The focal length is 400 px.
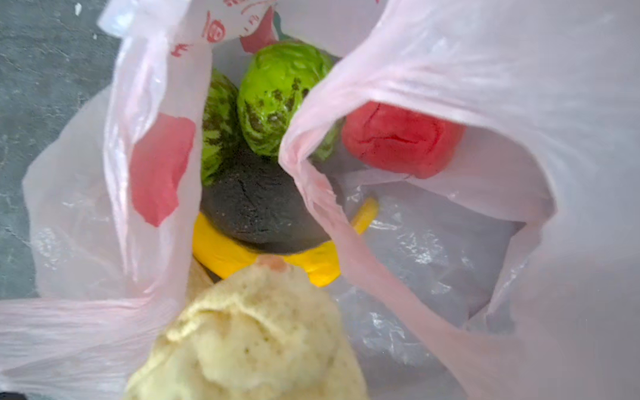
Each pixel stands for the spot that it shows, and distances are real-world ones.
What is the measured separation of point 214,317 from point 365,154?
18.4 centimetres

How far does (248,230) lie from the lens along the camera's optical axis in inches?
9.83

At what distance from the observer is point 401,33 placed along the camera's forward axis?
91 mm

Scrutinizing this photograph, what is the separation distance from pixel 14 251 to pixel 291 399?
1.200ft

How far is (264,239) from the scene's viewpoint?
253 millimetres

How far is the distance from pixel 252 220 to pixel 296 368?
0.180 metres

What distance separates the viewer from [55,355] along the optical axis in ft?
0.420

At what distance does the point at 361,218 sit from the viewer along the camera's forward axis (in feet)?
0.927

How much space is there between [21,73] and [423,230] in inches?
14.68

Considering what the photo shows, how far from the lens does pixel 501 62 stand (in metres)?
0.081

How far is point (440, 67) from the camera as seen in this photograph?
0.290ft

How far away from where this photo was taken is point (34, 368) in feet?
0.409

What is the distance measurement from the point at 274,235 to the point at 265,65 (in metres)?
0.096

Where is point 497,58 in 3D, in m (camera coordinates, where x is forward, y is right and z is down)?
(0.081, 0.031, -0.023)

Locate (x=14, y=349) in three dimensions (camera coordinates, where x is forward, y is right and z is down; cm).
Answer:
(12.1, -10.8, 4.9)

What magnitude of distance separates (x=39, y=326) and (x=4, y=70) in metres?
0.337

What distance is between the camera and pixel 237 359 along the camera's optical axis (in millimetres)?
72

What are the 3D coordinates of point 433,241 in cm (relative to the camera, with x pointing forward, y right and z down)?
(27.8, 7.1, 2.7)
